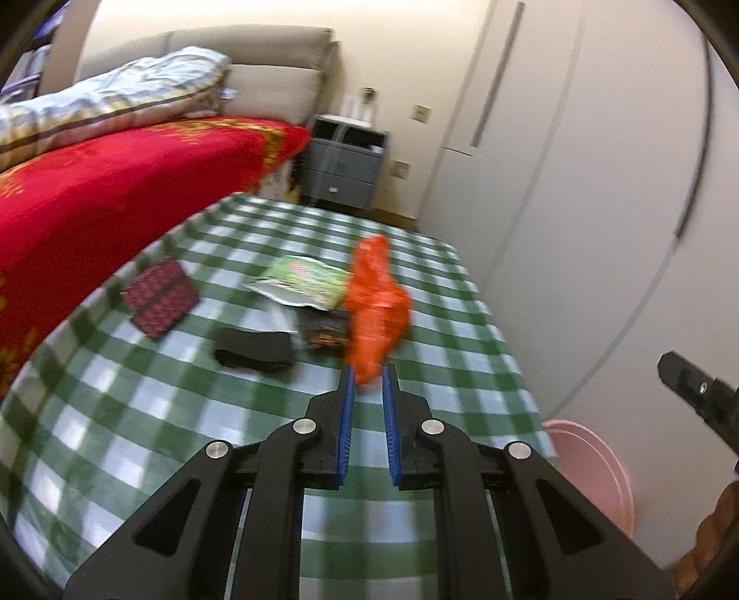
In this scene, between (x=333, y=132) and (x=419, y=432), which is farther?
(x=333, y=132)

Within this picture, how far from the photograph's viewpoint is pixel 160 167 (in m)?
0.269

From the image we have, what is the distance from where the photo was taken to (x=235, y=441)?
6.35 inches

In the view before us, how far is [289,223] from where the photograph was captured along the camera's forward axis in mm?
473

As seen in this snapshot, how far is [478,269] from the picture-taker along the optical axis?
82.9cm

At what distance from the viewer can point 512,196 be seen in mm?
695

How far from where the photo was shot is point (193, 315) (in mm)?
238

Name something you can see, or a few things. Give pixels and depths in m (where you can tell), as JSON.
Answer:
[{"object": "green-white wrapper", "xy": [303, 282]}, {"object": "green checked tablecloth", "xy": [185, 383], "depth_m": 0.180}, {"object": "orange plastic bag", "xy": [377, 305], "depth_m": 0.261}, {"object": "dark wrapper", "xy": [326, 330], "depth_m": 0.246}, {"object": "red patterned packet", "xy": [160, 298], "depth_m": 0.205}, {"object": "grey nightstand", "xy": [344, 162], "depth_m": 1.082}]

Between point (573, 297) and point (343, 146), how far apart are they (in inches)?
39.68

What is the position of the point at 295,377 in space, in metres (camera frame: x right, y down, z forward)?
(-0.061, 0.063, 0.223)

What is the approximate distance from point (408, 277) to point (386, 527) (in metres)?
0.340

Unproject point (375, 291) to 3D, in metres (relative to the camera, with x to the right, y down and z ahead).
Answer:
(0.005, -0.010, 0.276)

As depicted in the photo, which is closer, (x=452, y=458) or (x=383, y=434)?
(x=452, y=458)

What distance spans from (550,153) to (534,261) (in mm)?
287

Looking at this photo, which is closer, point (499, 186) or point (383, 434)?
point (383, 434)

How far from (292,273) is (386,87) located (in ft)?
4.458

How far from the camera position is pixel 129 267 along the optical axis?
22.7cm

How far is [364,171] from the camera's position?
1110 mm
